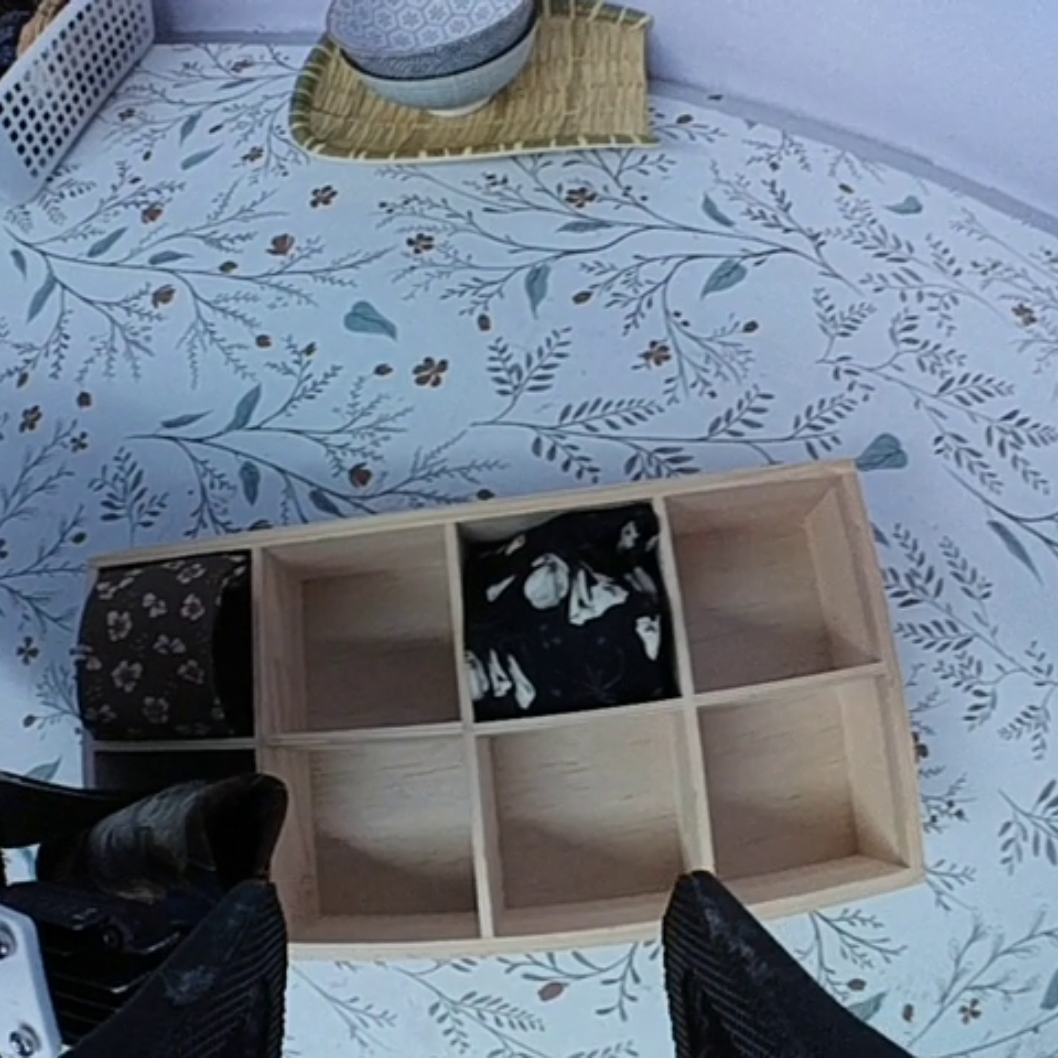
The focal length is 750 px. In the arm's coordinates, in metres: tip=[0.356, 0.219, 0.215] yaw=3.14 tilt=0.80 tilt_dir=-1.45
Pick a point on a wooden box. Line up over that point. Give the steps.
Wooden box: pixel (446, 832)
Going straight down, the gripper lands at: (542, 829)
Error right in the image ≈ -0.039 m
Error up in the image ≈ 0.000 m
Image right, in the arm's axes = (cos(yaw), sin(yaw)) = (cos(3.14), sin(3.14)) = (-1.000, 0.002)
Image up, in the arm's axes = (-sin(yaw), cos(yaw)) = (-0.002, -1.000)
Move = error right × image right + error up × image up = -0.039 × (-1.000, 0.002) + 0.000 × (-0.002, -1.000) = (0.039, 0.000) m
New position = tip + move = (0.356, 0.219) + (0.039, 0.000) = (0.395, 0.219) m
Distance to move = √(0.039² + 0.000²) = 0.039 m
Lined up already (within 0.02 m)? 0.039 ≥ 0.02, so no
